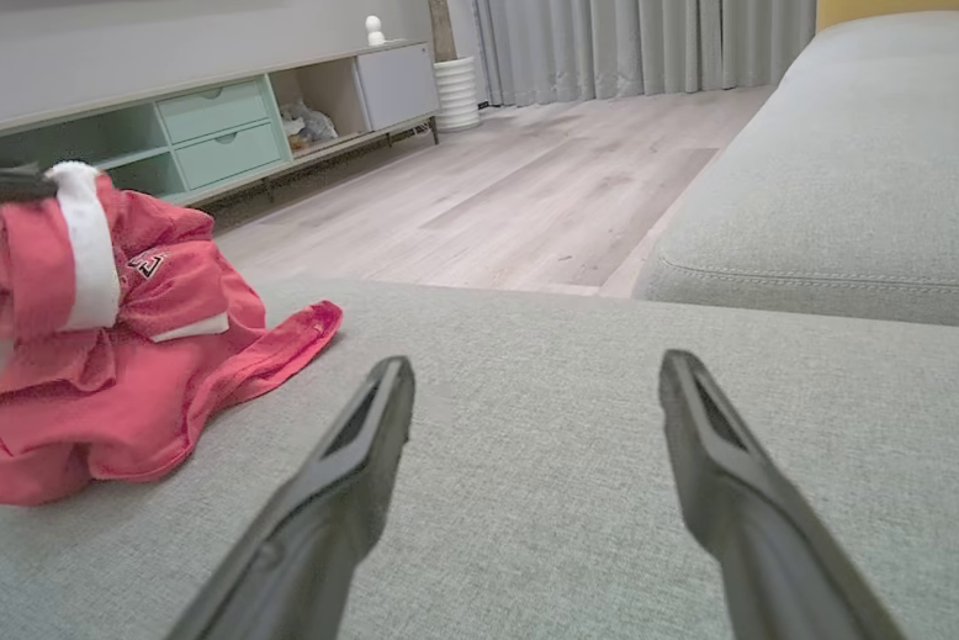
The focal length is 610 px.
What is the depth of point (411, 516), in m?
0.232
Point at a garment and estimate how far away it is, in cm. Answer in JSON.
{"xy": [106, 361], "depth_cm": 29.1}
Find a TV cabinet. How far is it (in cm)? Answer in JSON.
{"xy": [207, 136], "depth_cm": 203.6}
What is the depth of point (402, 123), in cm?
281.8
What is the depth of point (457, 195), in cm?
214.5
